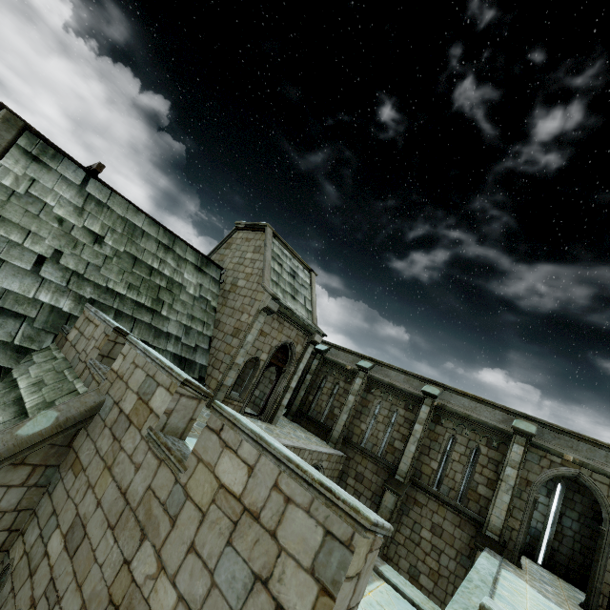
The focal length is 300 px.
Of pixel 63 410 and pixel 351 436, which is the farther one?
pixel 351 436

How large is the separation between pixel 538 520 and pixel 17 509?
18101mm

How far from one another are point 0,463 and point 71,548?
1740 mm

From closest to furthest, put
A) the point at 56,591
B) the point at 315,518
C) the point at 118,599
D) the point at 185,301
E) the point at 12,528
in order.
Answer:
the point at 315,518, the point at 118,599, the point at 56,591, the point at 12,528, the point at 185,301

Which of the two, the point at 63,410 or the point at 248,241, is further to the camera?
the point at 248,241

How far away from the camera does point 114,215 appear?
10836 millimetres

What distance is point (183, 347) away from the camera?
1175 centimetres

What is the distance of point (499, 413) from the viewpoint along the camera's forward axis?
518 inches

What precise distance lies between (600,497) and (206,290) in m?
16.6

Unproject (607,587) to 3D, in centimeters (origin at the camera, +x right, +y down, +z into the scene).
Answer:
(953, 890, 960)

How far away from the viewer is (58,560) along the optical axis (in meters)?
4.29

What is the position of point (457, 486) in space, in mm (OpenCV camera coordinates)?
(6454, 7660, 12867)

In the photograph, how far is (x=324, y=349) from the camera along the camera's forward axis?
18.7 meters

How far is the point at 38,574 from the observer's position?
4.41 m

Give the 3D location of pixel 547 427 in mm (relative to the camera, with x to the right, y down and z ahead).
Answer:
(9593, 4844, 12062)

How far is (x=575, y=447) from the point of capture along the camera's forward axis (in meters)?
11.5

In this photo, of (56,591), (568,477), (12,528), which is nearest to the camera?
(56,591)

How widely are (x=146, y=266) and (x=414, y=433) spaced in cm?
1359

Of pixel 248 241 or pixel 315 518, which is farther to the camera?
pixel 248 241

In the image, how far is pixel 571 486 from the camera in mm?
13234

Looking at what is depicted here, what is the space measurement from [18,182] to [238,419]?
993cm

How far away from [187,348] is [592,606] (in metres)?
15.8

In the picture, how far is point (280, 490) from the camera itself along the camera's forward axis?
9.98 ft
